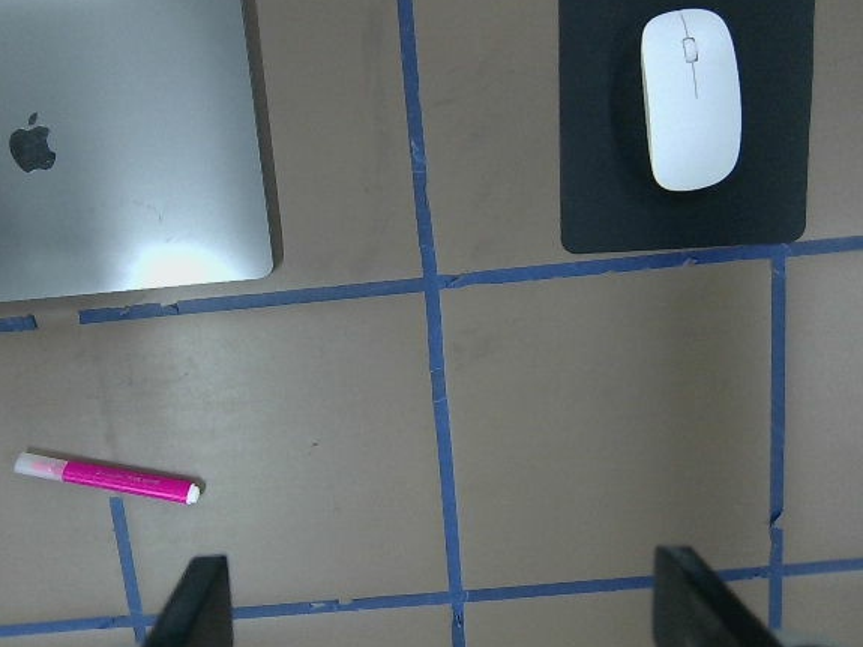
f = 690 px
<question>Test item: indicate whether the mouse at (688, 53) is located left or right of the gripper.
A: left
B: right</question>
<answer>B: right</answer>
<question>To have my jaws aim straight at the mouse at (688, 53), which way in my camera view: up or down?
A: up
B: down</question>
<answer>A: up</answer>
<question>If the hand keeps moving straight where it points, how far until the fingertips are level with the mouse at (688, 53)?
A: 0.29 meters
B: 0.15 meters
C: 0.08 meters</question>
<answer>A: 0.29 meters</answer>
